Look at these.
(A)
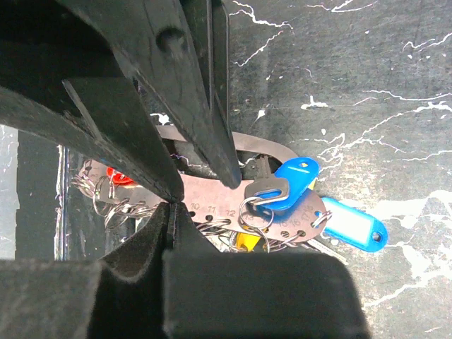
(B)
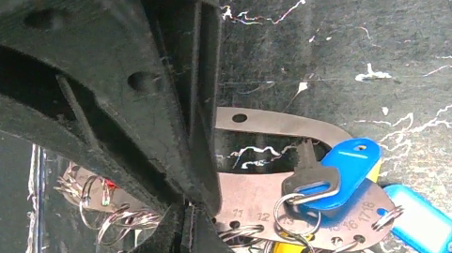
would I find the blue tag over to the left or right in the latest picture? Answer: Right.
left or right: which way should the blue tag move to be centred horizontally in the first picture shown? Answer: Left.
